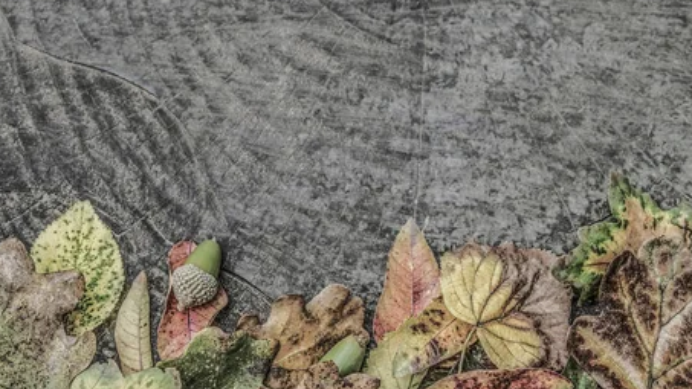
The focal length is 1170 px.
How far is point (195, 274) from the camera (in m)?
0.51
